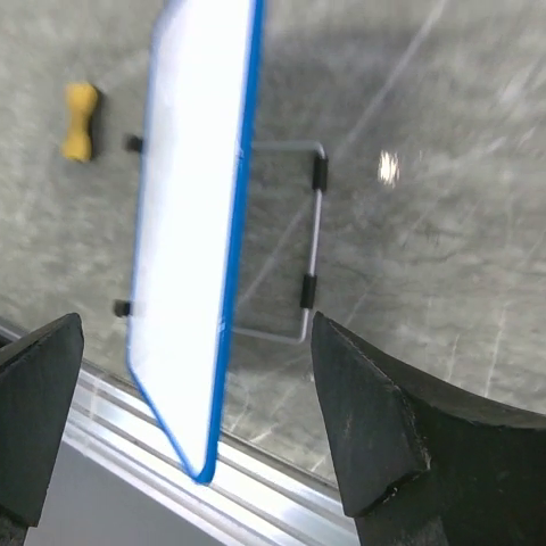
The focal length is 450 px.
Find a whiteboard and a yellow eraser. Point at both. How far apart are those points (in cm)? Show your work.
Whiteboard: at (207, 40), depth ≈ 25.9 cm
Yellow eraser: at (83, 97), depth ≈ 43.1 cm
Gap in the image plane ≈ 12.6 cm
Depth gap = 43.1 − 25.9 = 17.2 cm
Straight-line distance = √(gap in the image plane² + depth gap²) = √(12.6² + 17.2²) = 21.3 cm
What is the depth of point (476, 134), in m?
0.285
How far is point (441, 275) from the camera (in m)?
0.299
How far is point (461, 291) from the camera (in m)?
0.293
